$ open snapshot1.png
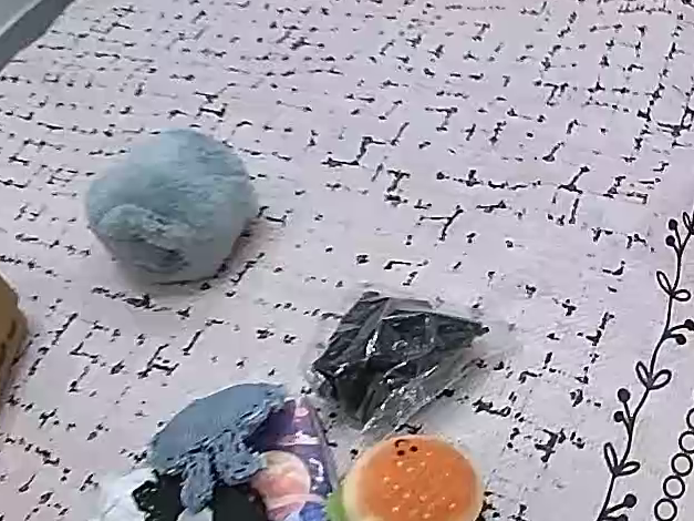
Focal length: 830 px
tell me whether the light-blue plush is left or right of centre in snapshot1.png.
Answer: Left.
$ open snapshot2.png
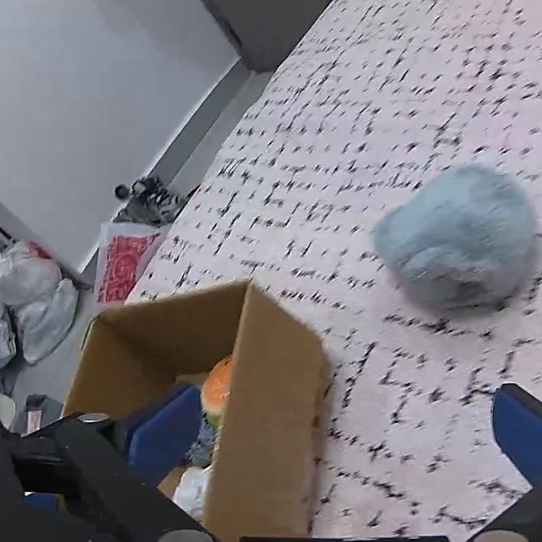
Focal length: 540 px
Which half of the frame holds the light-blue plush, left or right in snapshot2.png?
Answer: Right.
